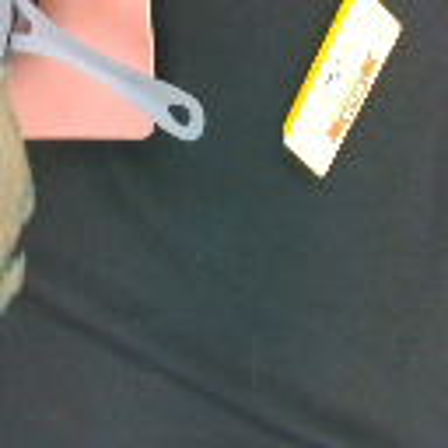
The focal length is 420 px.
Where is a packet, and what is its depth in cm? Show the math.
Pixel: (341, 85)
Edge pixels: (314, 71), (367, 99)
Apparent size = sqrt((367 - 314)^2 + (99 - 71)^2) = 60 px
True size: about 3.7 cm
Depth = focal length * true size / apparent size = 420 * 3.7 / 60 = 25.9 cm
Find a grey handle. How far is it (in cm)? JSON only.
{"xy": [124, 89], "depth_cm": 20.5}
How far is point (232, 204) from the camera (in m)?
0.308
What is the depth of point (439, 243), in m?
0.321
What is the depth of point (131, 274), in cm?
32.1
